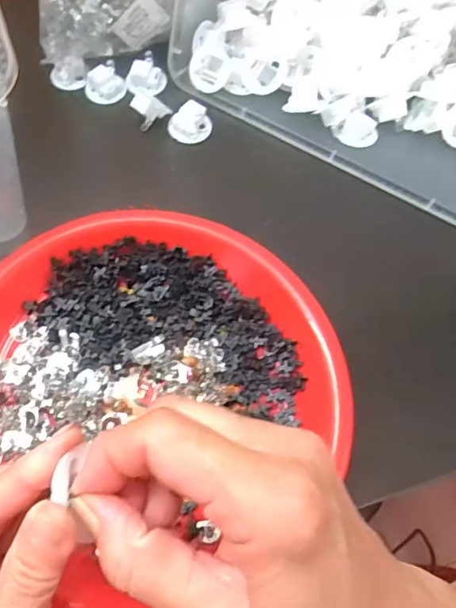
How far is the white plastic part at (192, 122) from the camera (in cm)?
39.5
